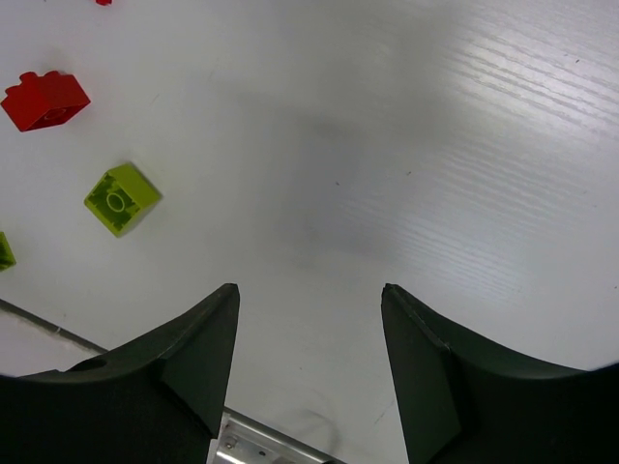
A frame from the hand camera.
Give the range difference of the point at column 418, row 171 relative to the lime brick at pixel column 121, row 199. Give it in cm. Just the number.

-3.4

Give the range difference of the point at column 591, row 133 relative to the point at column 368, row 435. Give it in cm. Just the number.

-13.0

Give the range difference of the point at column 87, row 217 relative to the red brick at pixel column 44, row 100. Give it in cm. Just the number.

7.0

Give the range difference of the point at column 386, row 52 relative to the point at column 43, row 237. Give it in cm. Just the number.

-11.9

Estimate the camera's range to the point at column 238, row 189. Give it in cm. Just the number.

24.3

